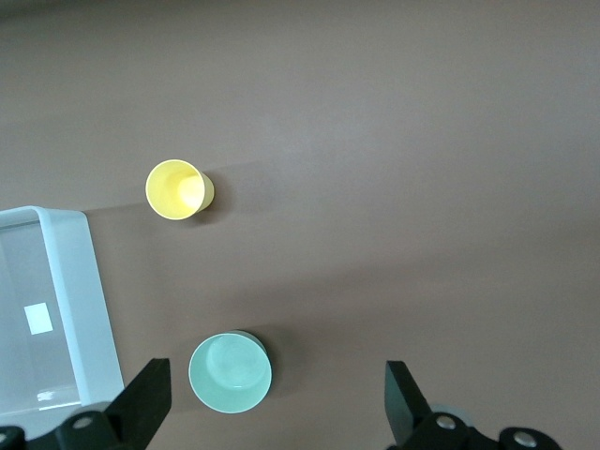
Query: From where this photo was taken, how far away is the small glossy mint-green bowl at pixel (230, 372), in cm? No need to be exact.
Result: The small glossy mint-green bowl at pixel (230, 372) sits about 57 centimetres away.
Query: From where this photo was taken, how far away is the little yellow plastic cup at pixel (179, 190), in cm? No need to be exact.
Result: The little yellow plastic cup at pixel (179, 190) sits about 54 centimetres away.
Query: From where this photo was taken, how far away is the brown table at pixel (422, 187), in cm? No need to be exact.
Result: The brown table at pixel (422, 187) sits about 53 centimetres away.
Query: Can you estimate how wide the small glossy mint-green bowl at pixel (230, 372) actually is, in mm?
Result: Close to 121 millimetres.
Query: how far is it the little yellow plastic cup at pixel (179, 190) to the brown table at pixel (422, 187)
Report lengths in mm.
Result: About 358 millimetres, straight-line.
